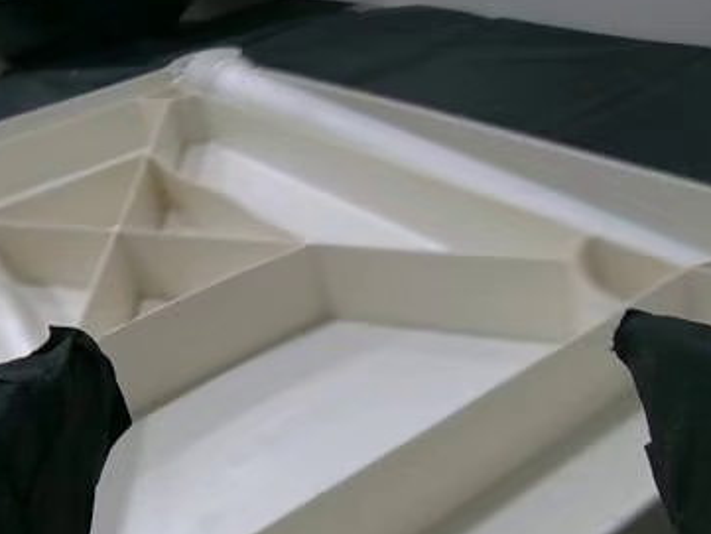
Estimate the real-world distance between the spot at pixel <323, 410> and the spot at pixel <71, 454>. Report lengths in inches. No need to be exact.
That's roughly 7 inches.
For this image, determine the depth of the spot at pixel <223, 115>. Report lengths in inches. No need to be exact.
I'd estimate 19 inches.
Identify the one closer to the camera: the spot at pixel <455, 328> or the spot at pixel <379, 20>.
Pretty sure it's the spot at pixel <455, 328>.
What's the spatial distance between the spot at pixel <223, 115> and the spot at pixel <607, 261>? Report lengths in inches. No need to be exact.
About 11 inches.
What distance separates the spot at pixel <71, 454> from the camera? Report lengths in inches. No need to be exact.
Roughly 3 inches from the viewpoint.
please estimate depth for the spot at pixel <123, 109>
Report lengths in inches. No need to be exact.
Around 20 inches.
